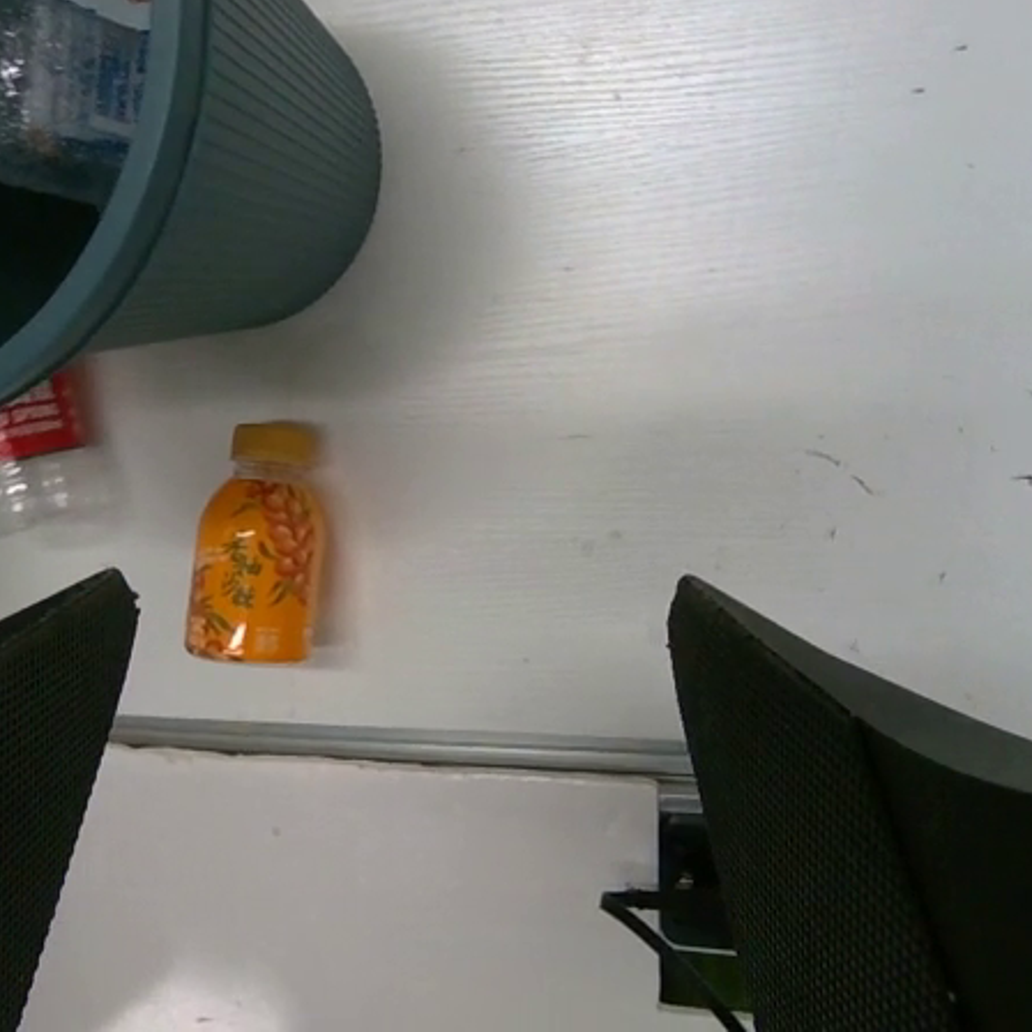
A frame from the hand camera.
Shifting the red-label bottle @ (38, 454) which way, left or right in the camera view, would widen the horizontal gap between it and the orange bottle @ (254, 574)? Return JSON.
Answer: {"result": "left"}
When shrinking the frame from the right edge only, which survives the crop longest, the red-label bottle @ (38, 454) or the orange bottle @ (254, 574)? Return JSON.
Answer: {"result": "the red-label bottle"}
